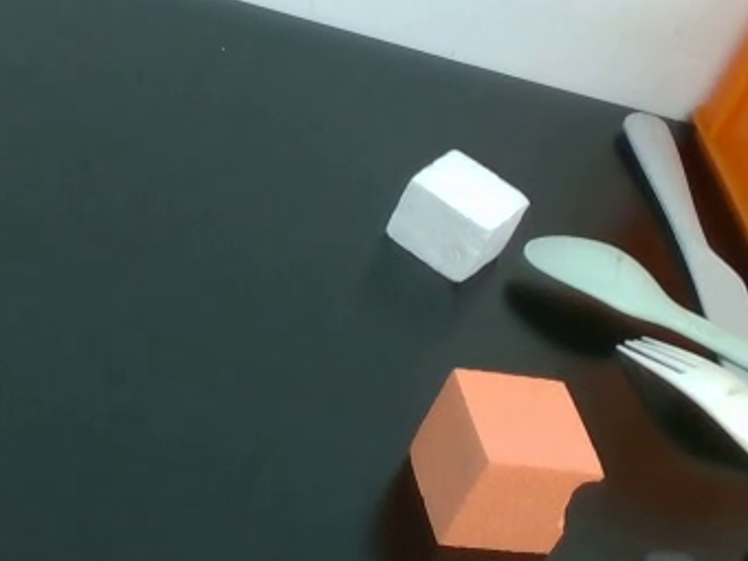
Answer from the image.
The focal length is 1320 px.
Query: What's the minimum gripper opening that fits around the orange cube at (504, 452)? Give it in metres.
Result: roughly 0.058 m
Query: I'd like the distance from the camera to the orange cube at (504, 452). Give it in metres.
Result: Approximately 0.361 m.
